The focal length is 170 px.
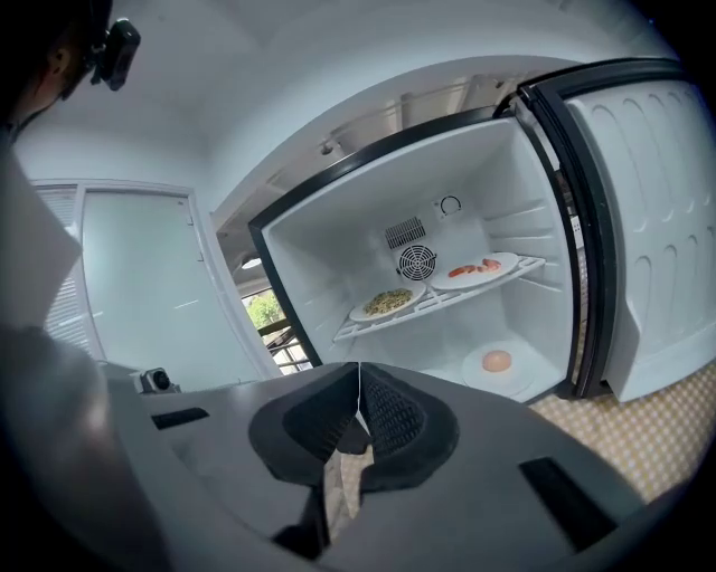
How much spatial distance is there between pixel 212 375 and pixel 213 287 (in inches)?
26.06

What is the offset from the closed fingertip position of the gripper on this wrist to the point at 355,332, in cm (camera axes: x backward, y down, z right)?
(-15.7, 2.8, 0.1)

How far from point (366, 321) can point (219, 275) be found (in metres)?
1.440

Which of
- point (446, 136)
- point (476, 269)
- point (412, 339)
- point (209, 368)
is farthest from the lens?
point (209, 368)

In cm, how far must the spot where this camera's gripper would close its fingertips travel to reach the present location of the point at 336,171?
19.7

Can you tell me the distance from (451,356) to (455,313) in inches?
4.41

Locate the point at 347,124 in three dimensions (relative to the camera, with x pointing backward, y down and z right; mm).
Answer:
(-2246, -2661, -198)

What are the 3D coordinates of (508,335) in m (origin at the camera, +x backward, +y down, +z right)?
(-0.318, 0.130, 0.358)

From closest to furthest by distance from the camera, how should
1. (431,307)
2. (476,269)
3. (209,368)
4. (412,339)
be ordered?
1. (431,307)
2. (476,269)
3. (412,339)
4. (209,368)

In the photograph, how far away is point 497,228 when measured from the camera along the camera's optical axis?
0.272 metres

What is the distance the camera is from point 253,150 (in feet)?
3.301

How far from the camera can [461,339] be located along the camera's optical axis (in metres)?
0.383

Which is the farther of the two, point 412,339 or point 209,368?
point 209,368

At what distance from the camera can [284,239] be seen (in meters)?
0.239

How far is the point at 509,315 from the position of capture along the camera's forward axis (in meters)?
0.325

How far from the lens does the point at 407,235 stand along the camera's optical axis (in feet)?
1.213

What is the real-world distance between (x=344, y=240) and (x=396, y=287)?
170 millimetres

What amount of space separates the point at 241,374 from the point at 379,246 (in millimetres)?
1399

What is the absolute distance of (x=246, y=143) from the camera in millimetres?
1012

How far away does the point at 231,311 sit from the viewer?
114.3cm

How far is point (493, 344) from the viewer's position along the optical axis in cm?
32.0

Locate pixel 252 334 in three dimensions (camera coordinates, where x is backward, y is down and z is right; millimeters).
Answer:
(-1225, 436, -878)

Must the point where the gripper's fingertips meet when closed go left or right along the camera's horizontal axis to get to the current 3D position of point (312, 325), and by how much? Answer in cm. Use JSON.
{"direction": "left", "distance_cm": 6.1}

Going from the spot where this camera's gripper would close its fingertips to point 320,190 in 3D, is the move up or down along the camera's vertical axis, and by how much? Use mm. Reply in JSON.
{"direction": "up", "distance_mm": 164}

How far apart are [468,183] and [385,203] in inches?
7.53

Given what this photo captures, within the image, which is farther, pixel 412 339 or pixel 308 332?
pixel 412 339
